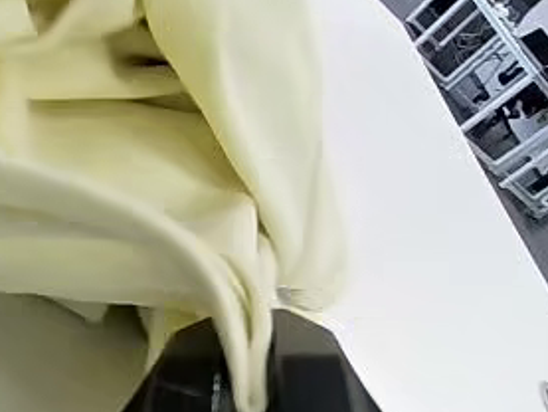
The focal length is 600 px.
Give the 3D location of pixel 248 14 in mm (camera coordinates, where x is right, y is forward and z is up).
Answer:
(-5, 121, 36)

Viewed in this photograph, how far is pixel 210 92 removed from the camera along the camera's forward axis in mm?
117

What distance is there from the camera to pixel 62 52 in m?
0.114

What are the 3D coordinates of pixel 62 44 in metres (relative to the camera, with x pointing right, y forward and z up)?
(-0.038, 0.112, 0.029)

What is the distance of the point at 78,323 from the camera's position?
155 mm

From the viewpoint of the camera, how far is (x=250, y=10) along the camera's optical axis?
122 mm

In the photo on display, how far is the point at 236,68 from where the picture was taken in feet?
0.393

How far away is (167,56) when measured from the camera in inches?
4.59

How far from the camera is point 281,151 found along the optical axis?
12.8 centimetres

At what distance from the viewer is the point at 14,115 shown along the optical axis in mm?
109

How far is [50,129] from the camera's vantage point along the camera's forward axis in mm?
116
